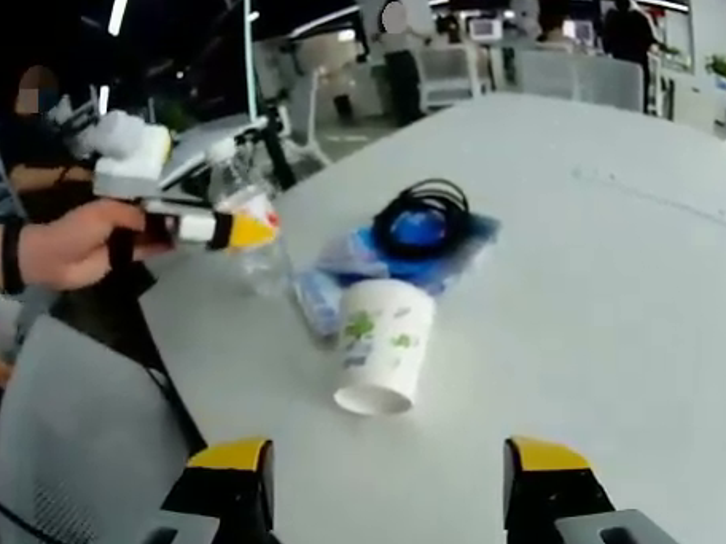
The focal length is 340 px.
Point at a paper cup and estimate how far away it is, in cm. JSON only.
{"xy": [387, 315], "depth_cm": 22.6}
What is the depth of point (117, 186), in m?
0.21
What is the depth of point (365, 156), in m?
0.66
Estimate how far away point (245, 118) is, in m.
0.49
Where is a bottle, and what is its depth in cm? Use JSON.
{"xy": [239, 190], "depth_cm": 30.0}
